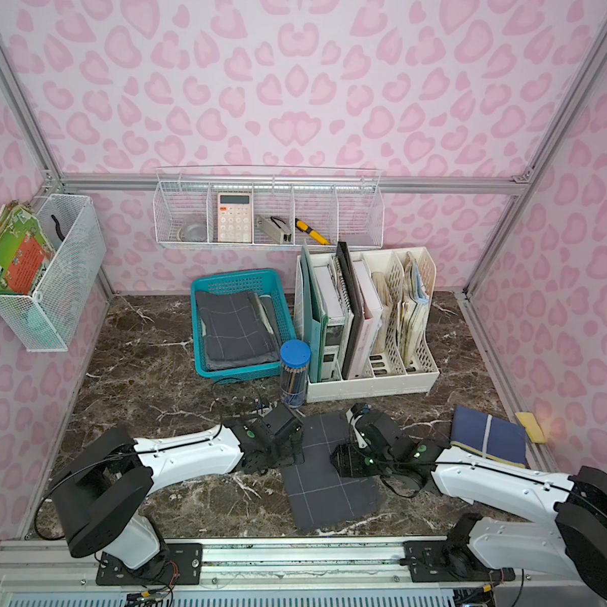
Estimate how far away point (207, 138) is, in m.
0.911
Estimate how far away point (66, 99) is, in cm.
83.2
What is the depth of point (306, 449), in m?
0.885
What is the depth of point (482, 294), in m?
1.230
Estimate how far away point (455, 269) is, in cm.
121.6
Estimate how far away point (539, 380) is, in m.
0.972
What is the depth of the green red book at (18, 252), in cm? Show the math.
Opposite edges: (3, 293), (34, 212)
Real size ≈ 17.0 cm
Size in the image = sqrt((34 - 3)^2 + (293 - 212)^2) = 87 px
Focal length ≈ 380 px
Depth = focal length * real size / size in the image = 380 * 17.0 / 87 = 74.3 cm
